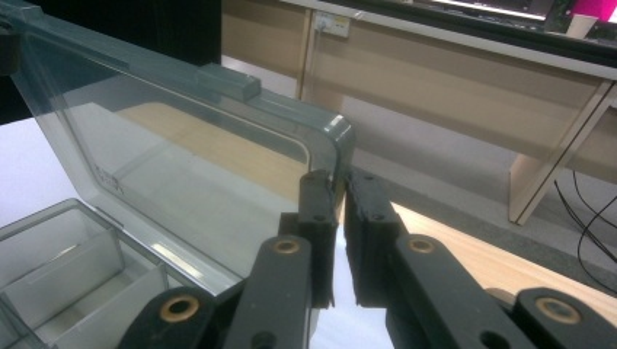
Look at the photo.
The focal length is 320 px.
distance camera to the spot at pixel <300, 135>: 0.10 m
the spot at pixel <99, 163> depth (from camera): 0.21 m
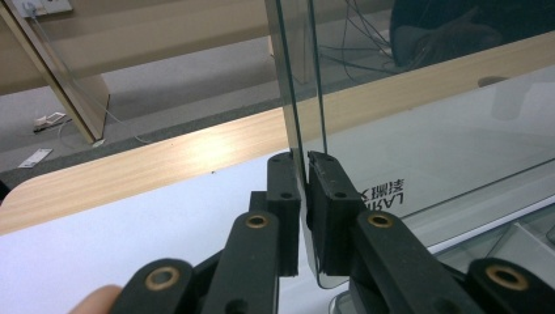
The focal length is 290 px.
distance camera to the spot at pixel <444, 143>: 0.15 m
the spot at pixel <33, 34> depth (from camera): 1.11 m
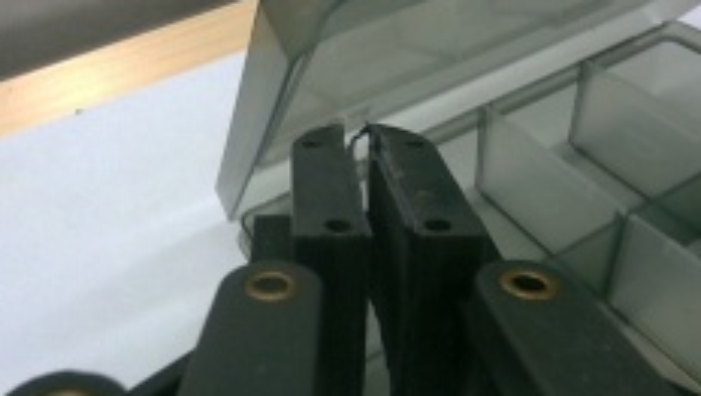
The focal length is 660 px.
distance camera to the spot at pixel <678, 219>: 0.22 m
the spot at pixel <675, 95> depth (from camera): 0.27 m
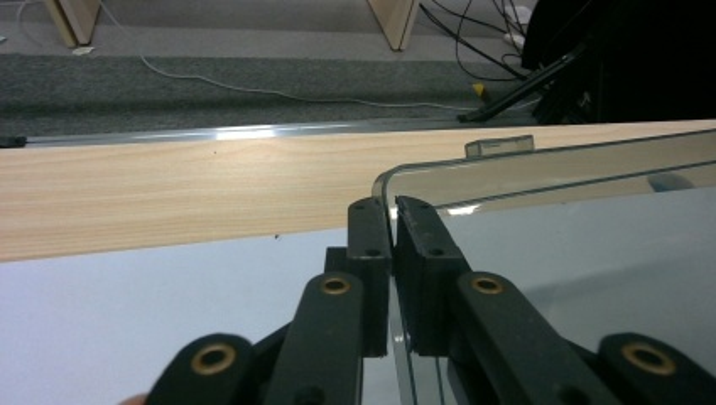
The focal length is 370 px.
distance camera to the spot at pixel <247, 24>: 1.55 m
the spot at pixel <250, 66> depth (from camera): 1.37 m
